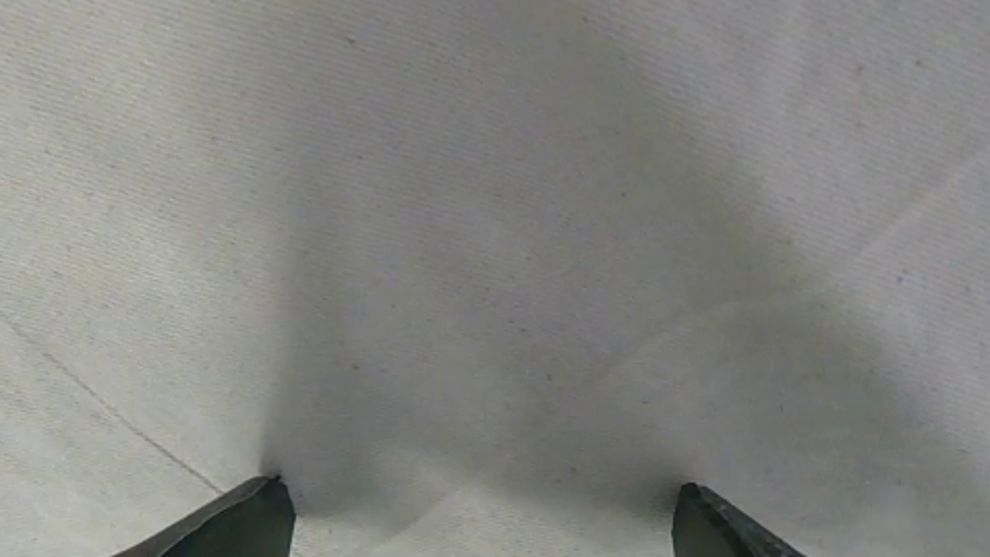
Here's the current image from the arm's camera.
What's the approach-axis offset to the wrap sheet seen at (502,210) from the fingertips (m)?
0.019 m

